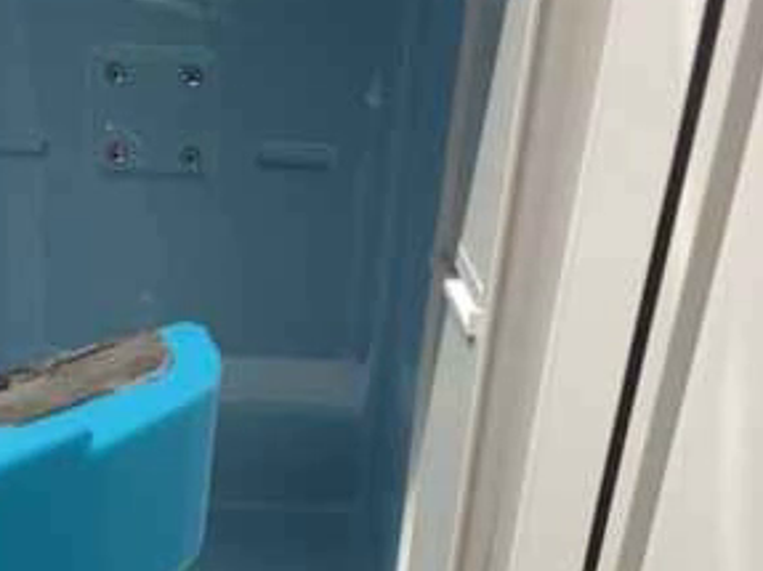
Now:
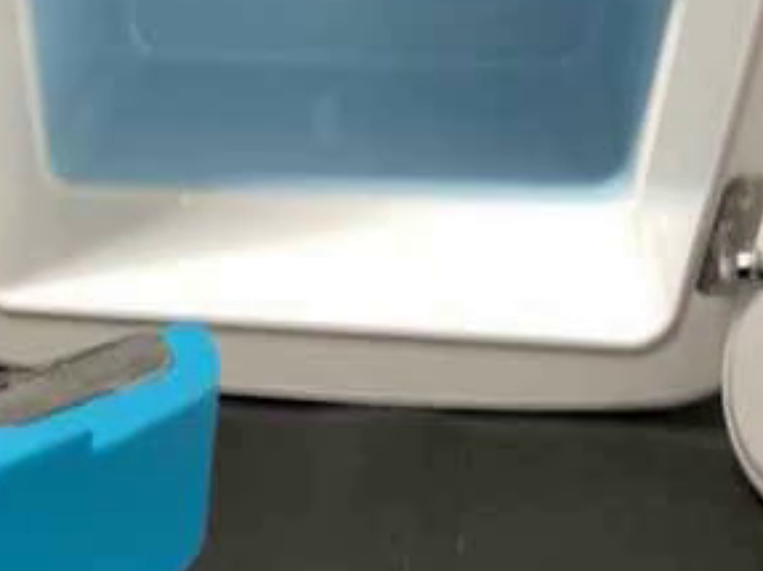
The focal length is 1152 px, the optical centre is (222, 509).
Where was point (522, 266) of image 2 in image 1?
out of view
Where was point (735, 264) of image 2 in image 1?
out of view
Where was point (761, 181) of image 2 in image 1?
out of view
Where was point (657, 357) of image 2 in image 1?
out of view
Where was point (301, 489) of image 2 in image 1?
out of view
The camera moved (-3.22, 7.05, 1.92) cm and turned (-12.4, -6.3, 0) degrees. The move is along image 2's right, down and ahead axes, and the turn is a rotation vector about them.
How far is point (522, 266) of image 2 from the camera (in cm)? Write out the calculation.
Same point in image 1: out of view, so can't triangulate
Estimated depth ≈ 36.9 cm
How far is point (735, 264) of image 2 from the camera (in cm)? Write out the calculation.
Same point in image 1: out of view, so can't triangulate
Estimated depth ≈ 30.7 cm
